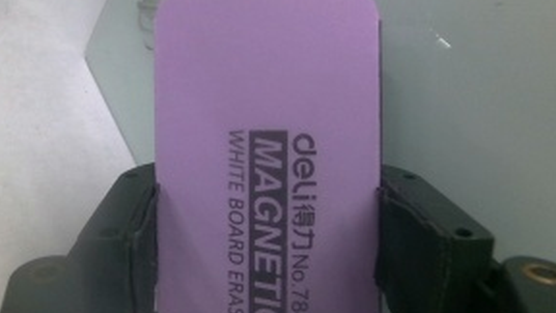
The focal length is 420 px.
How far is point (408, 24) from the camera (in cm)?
10.7
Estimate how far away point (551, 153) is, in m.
0.09
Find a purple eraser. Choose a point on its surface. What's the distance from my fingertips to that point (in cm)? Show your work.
Where the fingertips would meet: at (260, 194), depth ≈ 11.2 cm
Purple eraser: at (269, 126), depth ≈ 8.5 cm
Forward = object depth - fingertip depth = 8.5 - 11.2 = -2.7 cm
Right of the fingertips ≈ 0.0 cm
Down from the fingertips ≈ -1.5 cm
Straight-line distance = sqrt(forward^2 + right^2 + down^2) = sqrt((-2.7)^2 + 0.0^2 + (-1.5)^2) = 3.1 cm
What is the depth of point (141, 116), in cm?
18.7
